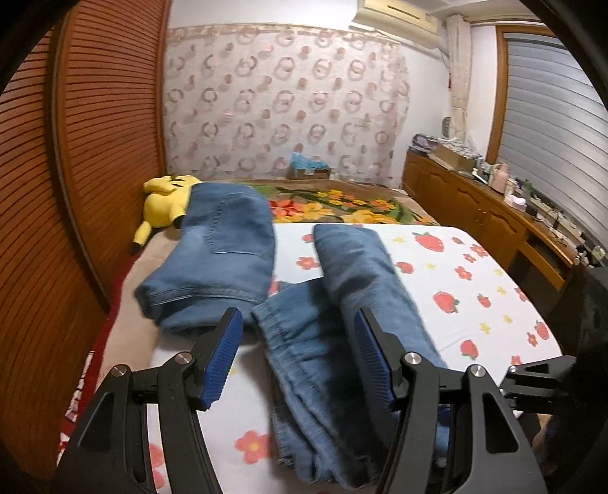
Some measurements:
Give a pixel on a wooden dresser, and its distance along the optical axis in cm.
=> (475, 205), 131.0 centimeters
which is deeper the spot at pixel (425, 302) or the yellow plush toy
=> the yellow plush toy
I wonder if the spot at pixel (262, 110) is further away from the camera than the flowered bed sheet located at (475, 289).
=> yes
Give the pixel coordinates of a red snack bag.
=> not in this picture
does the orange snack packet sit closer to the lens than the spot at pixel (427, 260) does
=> no orange snack packet visible
